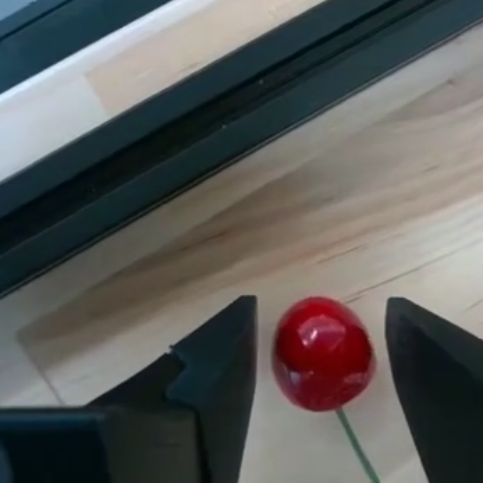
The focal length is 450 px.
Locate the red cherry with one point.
column 323, row 354
